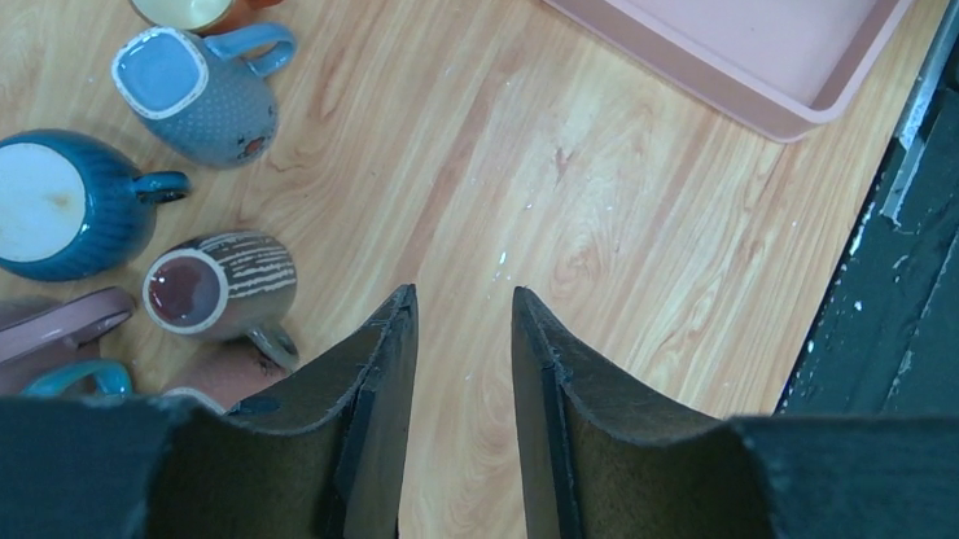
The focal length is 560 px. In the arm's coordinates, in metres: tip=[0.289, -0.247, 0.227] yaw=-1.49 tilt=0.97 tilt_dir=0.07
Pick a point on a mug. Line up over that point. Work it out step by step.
Mug: at (60, 201)
Where the gripper would land: (457, 284)
Gap right in the image ≈ -0.209 m
Gap up in the image ≈ 0.041 m
Image right, in the arm's axes = (cos(yaw), sin(yaw)) = (cos(-1.49), sin(-1.49)) = (0.081, -0.997)
Image up, in the arm's axes = (-sin(yaw), cos(yaw)) = (0.997, 0.081)
Move = gap right · image right + gap up · image up = -0.209 · (0.081, -0.997) + 0.041 · (0.997, 0.081) = (0.024, 0.212) m
New position = tip + move = (0.289, -0.247) + (0.024, 0.212) = (0.313, -0.035) m
Length of the move = √(0.024² + 0.212²) = 0.213 m
Lined up before moving (within 0.02 m)? 0.213 ≥ 0.02, so no
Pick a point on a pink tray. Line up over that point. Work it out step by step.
Pink tray: at (754, 4)
Where the gripper would land: (457, 284)
Gap right in the image ≈ 0.195 m
Gap up in the image ≈ 0.189 m
Image right, in the arm's axes = (cos(yaw), sin(yaw)) = (cos(-1.49), sin(-1.49)) = (0.081, -0.997)
Image up, in the arm's axes = (-sin(yaw), cos(yaw)) = (0.997, 0.081)
Move = gap right · image right + gap up · image up = 0.195 · (0.081, -0.997) + 0.189 · (0.997, 0.081) = (0.204, -0.179) m
New position = tip + move = (0.289, -0.247) + (0.204, -0.179) = (0.493, -0.426) m
Length of the move = √(0.204² + (-0.179)²) = 0.271 m
Lined up before moving (within 0.02 m)? 0.271 ≥ 0.02, so no
